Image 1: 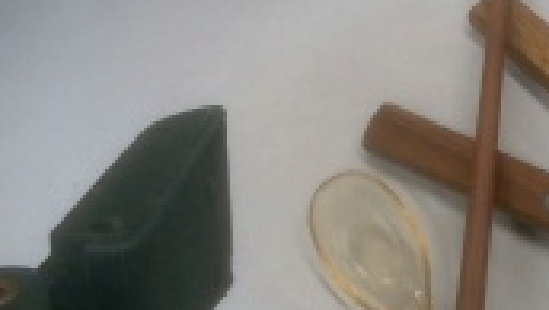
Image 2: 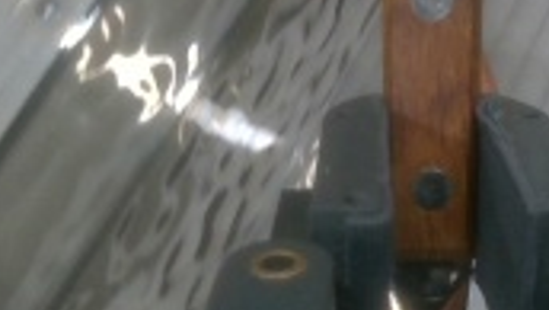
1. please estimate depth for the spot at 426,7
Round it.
By my estimate, the spot at 426,7 is 0.08m from the camera.
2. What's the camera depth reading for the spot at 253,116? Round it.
The spot at 253,116 is at a depth of 0.21m.
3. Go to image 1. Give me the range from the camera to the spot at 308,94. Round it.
The spot at 308,94 lies at roughly 0.24m from the camera.
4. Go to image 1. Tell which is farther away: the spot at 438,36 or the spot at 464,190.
Of the spot at 438,36 and the spot at 464,190, the one with the larger depth is the spot at 438,36.
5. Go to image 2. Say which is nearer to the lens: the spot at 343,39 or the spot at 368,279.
Out of the spot at 343,39 and the spot at 368,279, closest to the camera is the spot at 368,279.
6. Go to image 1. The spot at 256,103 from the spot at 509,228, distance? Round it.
In the real scene, the spot at 256,103 and the spot at 509,228 are separated by 0.10m, point to point.
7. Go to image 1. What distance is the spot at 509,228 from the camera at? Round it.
The scene depth at the spot at 509,228 is 0.19m.
